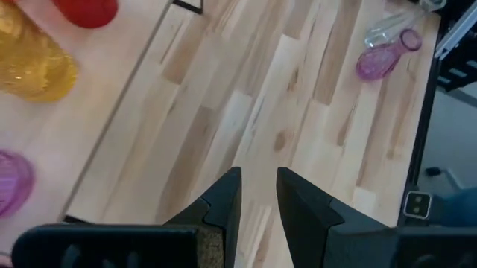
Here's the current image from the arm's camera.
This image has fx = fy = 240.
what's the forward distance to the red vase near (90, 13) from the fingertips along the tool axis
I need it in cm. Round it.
Roughly 17 cm ahead of the tips.
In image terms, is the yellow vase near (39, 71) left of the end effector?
Yes.
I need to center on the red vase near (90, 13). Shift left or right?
Left, I think.
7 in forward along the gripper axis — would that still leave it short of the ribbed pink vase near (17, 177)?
No.
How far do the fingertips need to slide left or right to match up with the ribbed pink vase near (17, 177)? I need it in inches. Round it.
Around 8 in left.
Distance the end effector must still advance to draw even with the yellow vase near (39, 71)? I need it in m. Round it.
Still 0.11 m.
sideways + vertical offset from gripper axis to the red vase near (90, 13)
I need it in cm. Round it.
It's 16 cm left and 9 cm up.
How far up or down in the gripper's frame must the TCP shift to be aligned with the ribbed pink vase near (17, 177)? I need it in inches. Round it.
Move 2 in down.
